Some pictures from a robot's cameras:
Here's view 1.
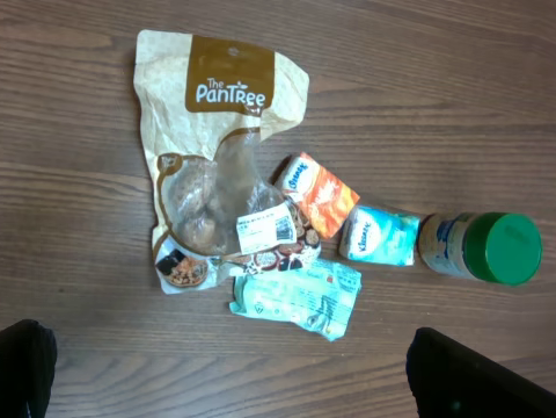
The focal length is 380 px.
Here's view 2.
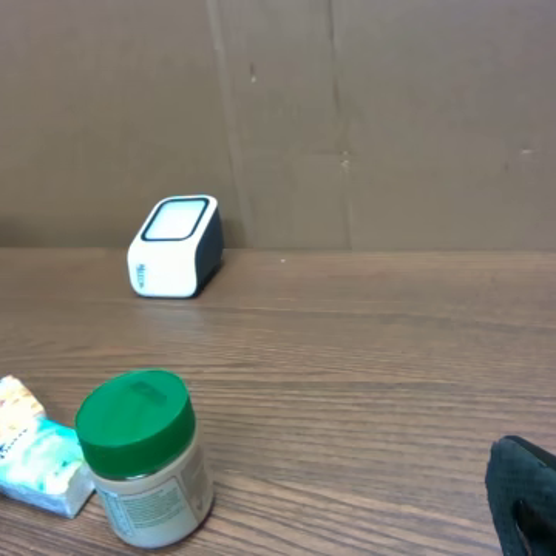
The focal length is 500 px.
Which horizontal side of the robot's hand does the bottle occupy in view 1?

right

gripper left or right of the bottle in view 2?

right

